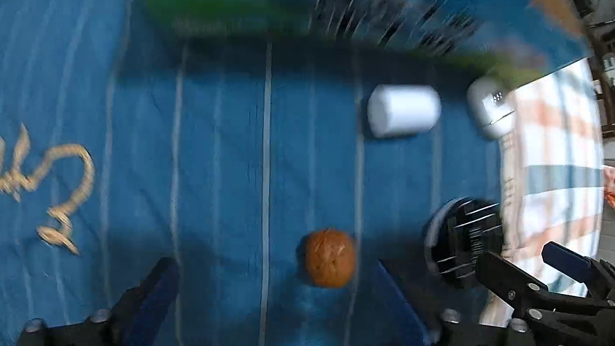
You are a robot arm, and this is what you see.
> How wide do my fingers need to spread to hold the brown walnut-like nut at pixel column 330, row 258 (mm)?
About 34 mm
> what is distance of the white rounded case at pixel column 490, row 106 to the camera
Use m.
About 0.161 m
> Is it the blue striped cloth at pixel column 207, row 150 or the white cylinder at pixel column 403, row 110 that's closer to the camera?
The white cylinder
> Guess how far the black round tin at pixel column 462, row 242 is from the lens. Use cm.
About 15.4 cm
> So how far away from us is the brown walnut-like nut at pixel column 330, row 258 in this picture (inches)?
About 6.2 in
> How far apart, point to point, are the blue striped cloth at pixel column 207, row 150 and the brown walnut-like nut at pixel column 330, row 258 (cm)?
About 10.7 cm
